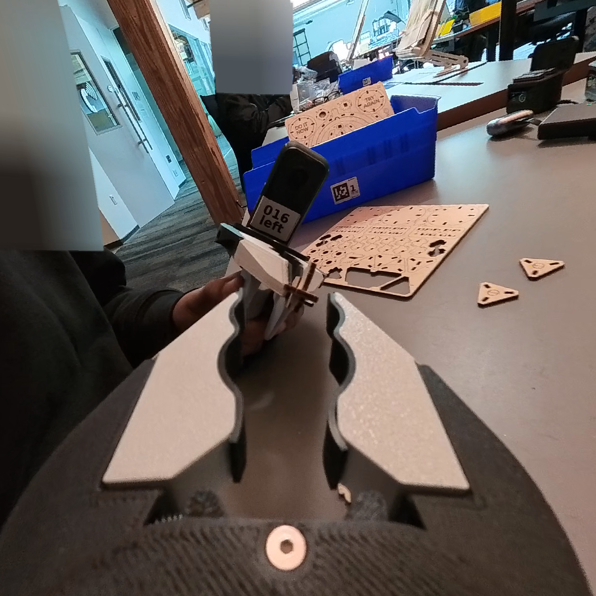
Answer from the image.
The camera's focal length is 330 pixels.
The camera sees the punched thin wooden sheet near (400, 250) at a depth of 366 mm.
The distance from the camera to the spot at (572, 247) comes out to 287 mm.
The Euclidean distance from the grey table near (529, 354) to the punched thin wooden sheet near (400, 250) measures 181 mm.
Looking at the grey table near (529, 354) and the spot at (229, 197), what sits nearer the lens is the grey table near (529, 354).
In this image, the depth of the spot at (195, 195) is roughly 4953 mm.
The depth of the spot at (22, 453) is 198 mm.
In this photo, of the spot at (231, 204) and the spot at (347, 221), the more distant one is the spot at (231, 204).
